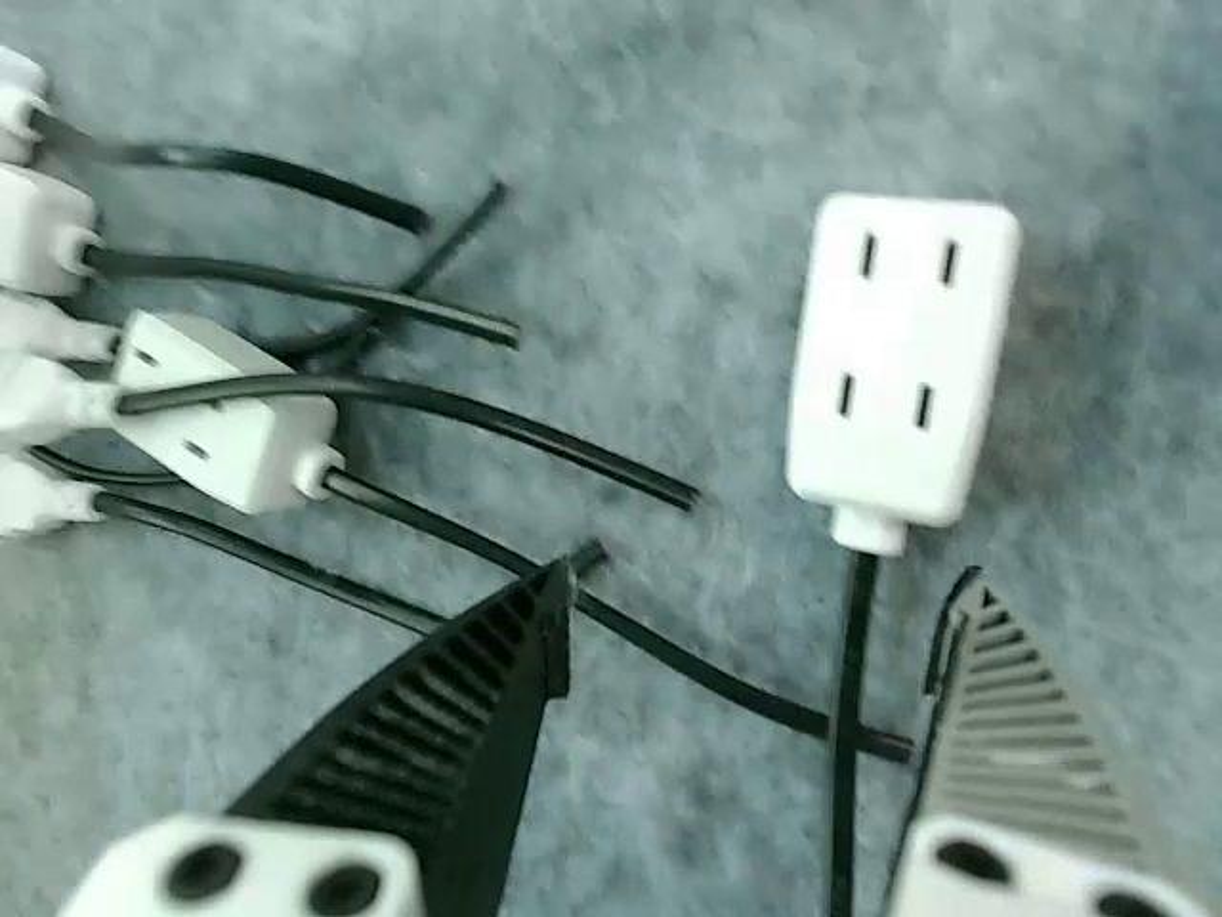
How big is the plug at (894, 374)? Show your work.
Real size ≈ 5.7 cm
Opposite edges: (865, 550), (923, 201)
Size in pixels = √((923 − 865)² + (550 − 201)²) = 354 px
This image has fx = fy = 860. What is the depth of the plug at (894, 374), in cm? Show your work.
Depth = focal length × real size / size in pixels = 860 × 5.7 / 354 = 13.8 cm
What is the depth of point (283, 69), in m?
0.20
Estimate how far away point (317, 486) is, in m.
0.19
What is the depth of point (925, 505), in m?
0.14
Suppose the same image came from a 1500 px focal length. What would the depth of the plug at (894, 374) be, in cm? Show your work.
Depth = focal length × real size / size in pixels = 1500 × 5.7 / 354 = 24.2 cm
